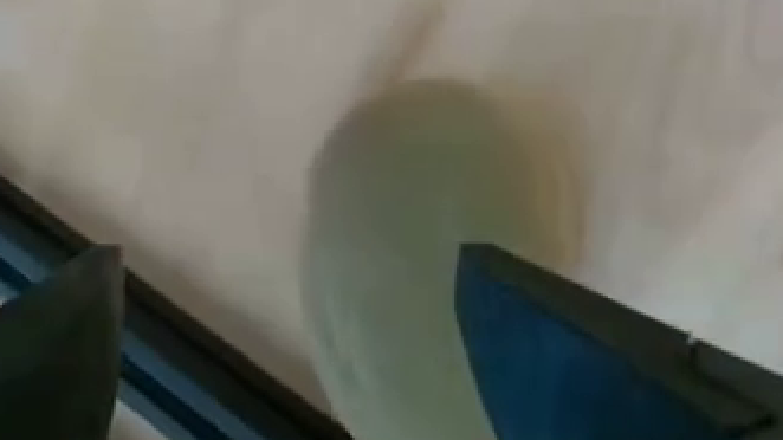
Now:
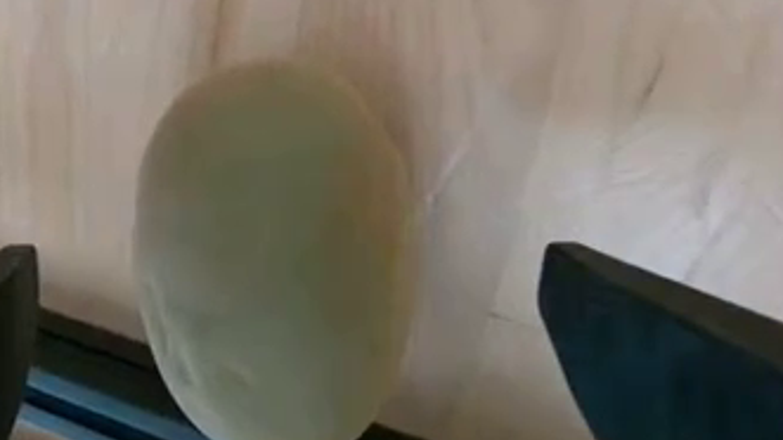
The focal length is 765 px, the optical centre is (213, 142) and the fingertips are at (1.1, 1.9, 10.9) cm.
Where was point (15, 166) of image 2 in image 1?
[145, 128]
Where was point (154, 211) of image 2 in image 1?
[322, 206]
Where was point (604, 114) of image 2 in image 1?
[741, 261]
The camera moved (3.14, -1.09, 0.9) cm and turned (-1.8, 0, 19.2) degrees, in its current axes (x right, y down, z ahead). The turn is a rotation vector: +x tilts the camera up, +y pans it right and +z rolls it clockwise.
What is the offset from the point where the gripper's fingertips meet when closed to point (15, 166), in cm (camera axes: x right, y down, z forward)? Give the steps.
Same point in image 1: (145, 128)
Lens distortion: small
Corrected for the turn = (145, 128) rotated by (1.8, 0, -19.2) degrees = (140, 128)
Disparity in x = 140 − 15 = 125 px
Pixels from centre = 140 − 213 = -73 px
Depth = (focal length × move right − pixels from centre × move ahead) / disparity = (765 × 3.14 − (-73) × 0.9) / 125 = (2402.1 − (-65.7)) / 125 = 2467.8 / 125 = 19.7 cm
Right of the camera = (x − centre x) × depth / focal length = (15 − 213) × 19.7 / 765 = -5.1 cm
Down from the camera = (y − centre y) × depth / focal length = (166 − 142) × 19.7 / 765 = 0.6 cm
From the fingertips = (right, down, depth) − fingertips = (-5.1, 0.6, 19.7) − (1.1, 1.9, 10.9) = (-6.2, -1.3, 8.8) cm
If I closed now, would that point be between the fingertips? no
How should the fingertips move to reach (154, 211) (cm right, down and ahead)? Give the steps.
Same point in image 1: (322, 206)
Lens distortion: small
Corrected for the turn = (322, 206) rotated by (1.8, 0, -19.2) degrees = (333, 143)
Disparity in x = 333 − 154 = 179 px
Pixels from centre = 333 − 213 = 120 px
Depth = (focal length × move right − pixels from centre × move ahead) / disparity = (765 × 3.14 − 120 × 0.9) / 179 = (2402.1 − 108) / 179 = 2294.1 / 179 = 12.8 cm
Right of the camera = (x − centre x) × depth / focal length = (154 − 213) × 12.8 / 765 = -1.0 cm
Down from the camera = (y − centre y) × depth / focal length = (211 − 142) × 12.8 / 765 = 1.2 cm
From the fingertips = (right, down, depth) − fingertips = (-1.0, 1.2, 12.8) − (1.1, 1.9, 10.9) = (-2.1, -0.7, 1.9) cm
If I closed now, would that point be between the fingertips? no
